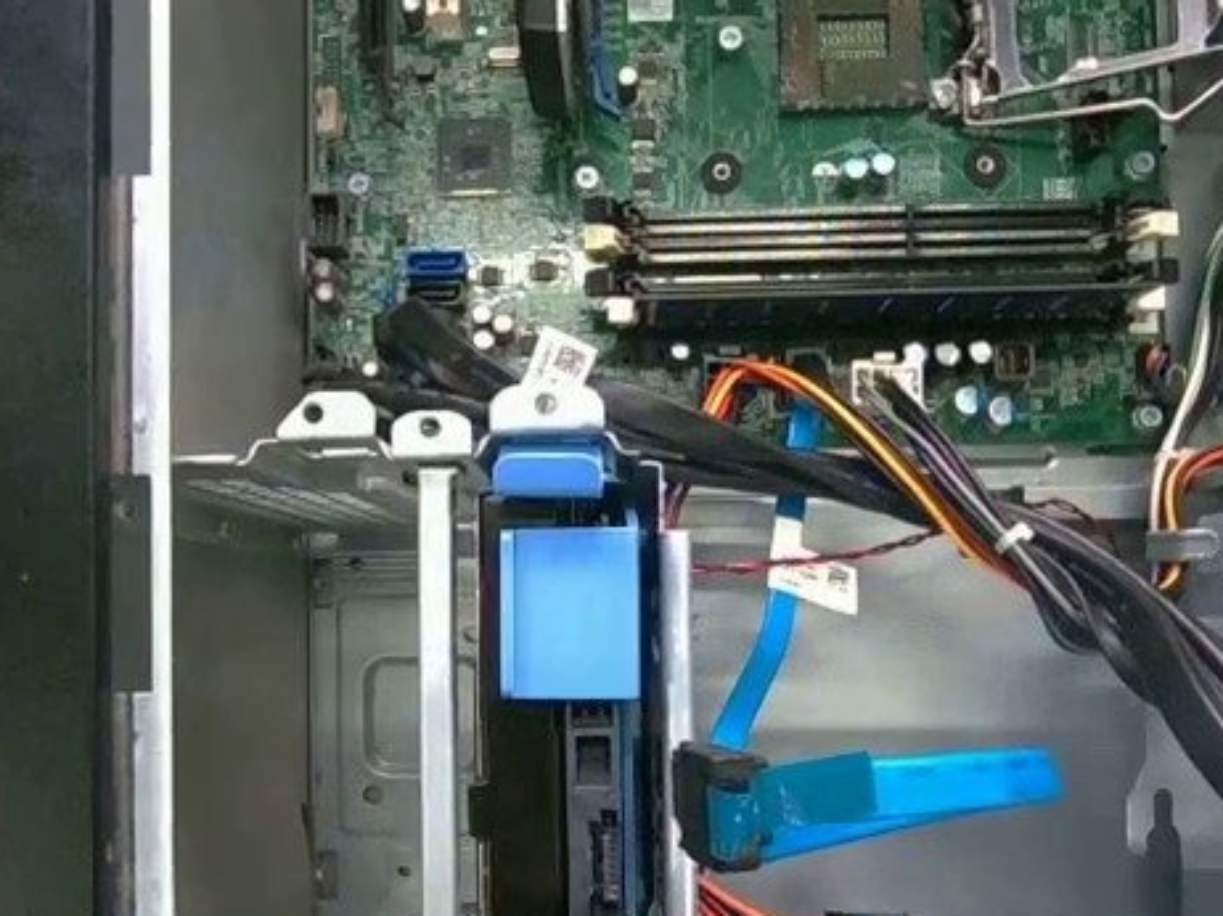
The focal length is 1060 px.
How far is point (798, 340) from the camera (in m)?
0.292
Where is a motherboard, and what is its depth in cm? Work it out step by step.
Position in the image: (689, 152)
Edge pixels: (313, 191), (1163, 191)
Size in pixels = 1163 - 313 = 850 px
Physical size ≈ 24.0 cm
Depth = focal length * physical size / size in pixels = 1060 * 24.0 / 850 = 29.9 cm
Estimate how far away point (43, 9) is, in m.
0.148
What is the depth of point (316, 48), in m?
0.306
